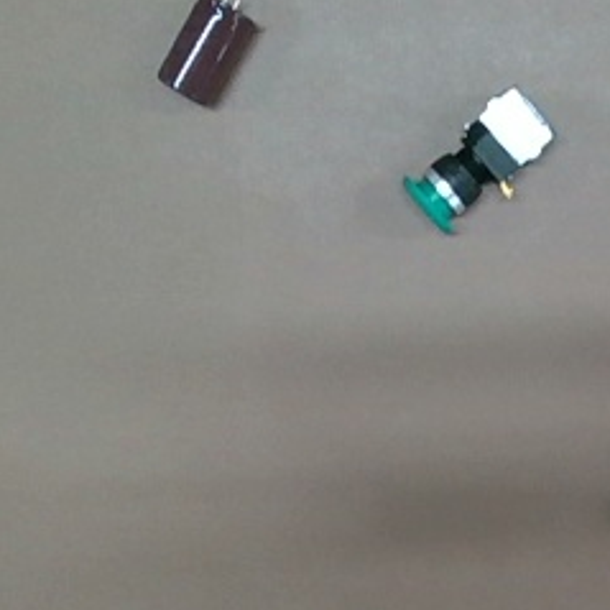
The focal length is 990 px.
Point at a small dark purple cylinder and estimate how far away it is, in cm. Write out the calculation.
Location: (218, 31)
Edges: (184, 93), (235, 1)
Size in the image = √((235 − 184)² + (93 − 1)²) = 105 px
True size ≈ 5.3 cm
Depth = focal length × true size / size in the image = 990 × 5.3 / 105 = 50.0 cm
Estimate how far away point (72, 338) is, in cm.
56.0
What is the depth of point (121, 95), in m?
0.530
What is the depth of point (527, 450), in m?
0.569
